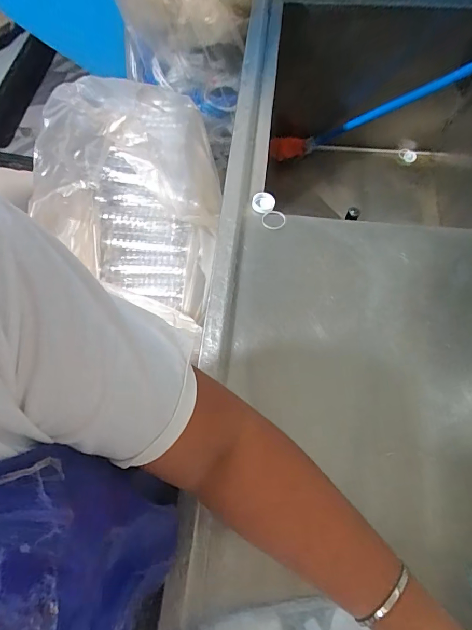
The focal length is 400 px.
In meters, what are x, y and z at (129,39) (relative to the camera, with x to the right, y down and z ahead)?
(-0.260, -0.674, 0.968)

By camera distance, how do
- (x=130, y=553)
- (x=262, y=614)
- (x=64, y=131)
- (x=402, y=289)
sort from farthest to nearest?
(x=64, y=131)
(x=402, y=289)
(x=262, y=614)
(x=130, y=553)

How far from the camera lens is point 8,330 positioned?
0.156 meters

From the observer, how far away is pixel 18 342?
0.526ft

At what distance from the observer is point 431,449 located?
1.470ft

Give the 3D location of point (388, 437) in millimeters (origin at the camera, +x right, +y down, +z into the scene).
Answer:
(176, 141, 457)

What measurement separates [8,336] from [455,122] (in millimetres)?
1355

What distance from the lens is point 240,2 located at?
919mm

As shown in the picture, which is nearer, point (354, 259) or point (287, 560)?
point (287, 560)

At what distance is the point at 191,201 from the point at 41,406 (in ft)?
2.238

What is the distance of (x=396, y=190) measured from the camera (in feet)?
3.576

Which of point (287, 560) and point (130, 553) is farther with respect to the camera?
point (287, 560)

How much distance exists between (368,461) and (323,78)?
1018 millimetres

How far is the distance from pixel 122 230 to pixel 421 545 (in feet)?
2.739

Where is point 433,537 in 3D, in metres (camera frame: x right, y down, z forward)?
(0.217, 0.243, 0.434)

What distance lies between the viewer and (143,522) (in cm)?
26.7

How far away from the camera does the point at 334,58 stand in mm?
999

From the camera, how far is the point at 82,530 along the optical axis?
8.07 inches

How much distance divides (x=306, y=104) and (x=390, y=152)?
0.952 feet

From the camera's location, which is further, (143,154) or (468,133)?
(468,133)

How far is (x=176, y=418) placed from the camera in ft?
0.780

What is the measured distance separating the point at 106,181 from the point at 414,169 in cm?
82.1

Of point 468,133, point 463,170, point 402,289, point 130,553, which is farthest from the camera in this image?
point 468,133
